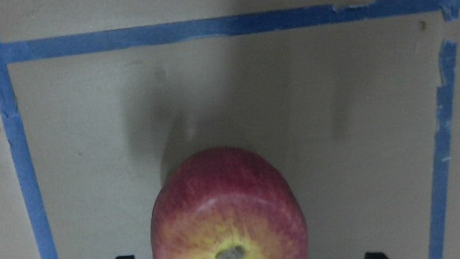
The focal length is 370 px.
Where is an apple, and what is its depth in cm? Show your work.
Pixel: (229, 231)
Endpoints: (151, 233), (306, 233)
Apparent size = 306 - 151 = 155 px
Physical size ≈ 6.9 cm
Depth = focal length * physical size / apparent size = 370 * 6.9 / 155 = 16.5 cm
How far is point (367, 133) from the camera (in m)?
0.211
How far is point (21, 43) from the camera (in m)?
0.183
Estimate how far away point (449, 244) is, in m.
0.237
